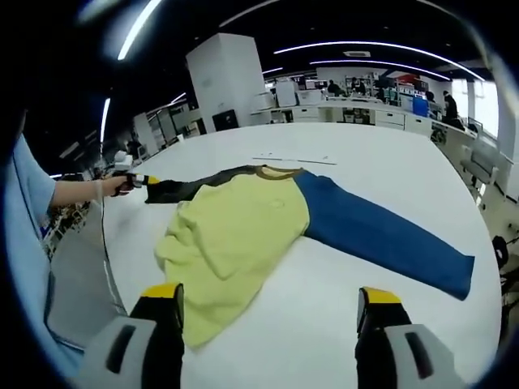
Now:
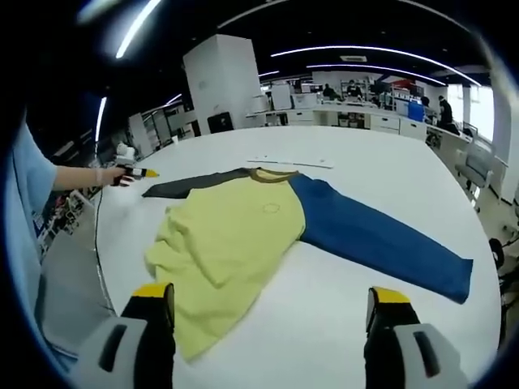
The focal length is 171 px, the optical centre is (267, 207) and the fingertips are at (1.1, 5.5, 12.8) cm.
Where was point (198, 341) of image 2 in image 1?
[204, 330]
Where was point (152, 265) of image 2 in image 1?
[162, 259]
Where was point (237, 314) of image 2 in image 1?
[241, 304]
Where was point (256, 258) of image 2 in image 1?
[261, 252]
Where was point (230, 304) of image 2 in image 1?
[235, 295]
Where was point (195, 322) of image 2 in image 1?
[201, 313]
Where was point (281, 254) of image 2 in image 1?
[285, 249]
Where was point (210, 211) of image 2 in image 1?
[217, 207]
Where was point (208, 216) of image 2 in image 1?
[215, 212]
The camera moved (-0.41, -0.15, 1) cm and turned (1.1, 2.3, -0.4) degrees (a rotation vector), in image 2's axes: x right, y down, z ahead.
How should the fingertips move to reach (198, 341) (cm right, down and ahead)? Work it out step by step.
In image 1: (204, 330)
Lens distortion: too large to triangulate
Depth by eye: about 14.0 cm
Right of the camera: about -8.0 cm
Down from the camera: about 15.4 cm
From the fingertips = (right, down, depth) - fingertips = (-8.0, 15.4, 14.0) - (1.1, 5.5, 12.8) = (-9.1, 9.9, 1.2) cm
Would closing now pinch that exact spot? no
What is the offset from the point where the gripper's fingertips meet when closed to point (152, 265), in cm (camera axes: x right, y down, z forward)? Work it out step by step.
In image 1: (162, 259)
Lens distortion: too large to triangulate
Depth by eye: about 22.4 cm
Right of the camera: about -19.0 cm
Down from the camera: about 9.6 cm
From the fingertips = (right, down, depth) - fingertips = (-19.0, 9.6, 22.4) - (1.1, 5.5, 12.8) = (-20.1, 4.1, 9.6) cm
Would closing now pinch that exact spot? no
